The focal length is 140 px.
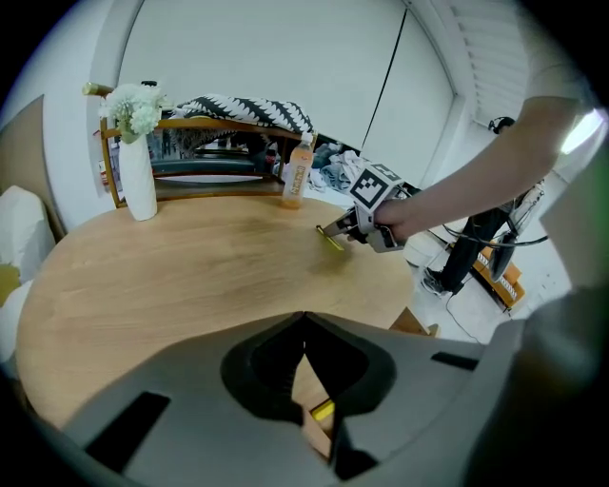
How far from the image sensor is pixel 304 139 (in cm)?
34.0

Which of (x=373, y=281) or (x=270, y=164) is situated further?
(x=270, y=164)

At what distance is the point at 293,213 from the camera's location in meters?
0.43

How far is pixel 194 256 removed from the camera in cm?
21.4

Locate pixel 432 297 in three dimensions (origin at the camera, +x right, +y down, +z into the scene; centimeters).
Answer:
(113.8, 48.1, 97.4)

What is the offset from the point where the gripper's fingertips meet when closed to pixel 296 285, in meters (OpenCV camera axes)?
(-0.020, 0.017, 0.119)

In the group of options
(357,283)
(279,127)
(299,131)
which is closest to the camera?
(357,283)

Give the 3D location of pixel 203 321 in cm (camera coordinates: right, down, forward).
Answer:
(-12.5, 9.8, 14.3)

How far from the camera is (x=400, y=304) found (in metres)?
0.25

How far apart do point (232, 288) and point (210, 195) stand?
0.35 meters

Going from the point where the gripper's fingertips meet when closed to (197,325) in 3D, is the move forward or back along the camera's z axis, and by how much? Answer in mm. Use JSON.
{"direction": "forward", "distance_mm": 27}

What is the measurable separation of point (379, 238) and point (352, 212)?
0.07 meters

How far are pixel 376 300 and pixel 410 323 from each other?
7.28 inches

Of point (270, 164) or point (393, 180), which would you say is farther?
point (270, 164)

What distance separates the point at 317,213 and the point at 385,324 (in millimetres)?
376

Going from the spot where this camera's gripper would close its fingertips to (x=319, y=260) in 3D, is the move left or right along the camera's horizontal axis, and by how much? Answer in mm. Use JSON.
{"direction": "right", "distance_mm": 24}

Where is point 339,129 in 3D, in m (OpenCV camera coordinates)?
(0.269, -0.865, 0.910)

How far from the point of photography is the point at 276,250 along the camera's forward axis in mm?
283

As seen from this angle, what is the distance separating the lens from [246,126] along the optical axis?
31.3 cm

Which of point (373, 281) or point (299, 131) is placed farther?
point (299, 131)

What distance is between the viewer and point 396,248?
0.819 feet

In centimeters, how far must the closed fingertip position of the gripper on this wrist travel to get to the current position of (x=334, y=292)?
13.9

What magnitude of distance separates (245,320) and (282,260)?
12.7 centimetres

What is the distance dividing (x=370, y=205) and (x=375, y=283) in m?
0.16

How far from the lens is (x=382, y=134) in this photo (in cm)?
108.6

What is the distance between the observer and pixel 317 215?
468mm

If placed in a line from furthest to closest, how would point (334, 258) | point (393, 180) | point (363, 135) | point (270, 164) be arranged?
point (363, 135), point (270, 164), point (334, 258), point (393, 180)
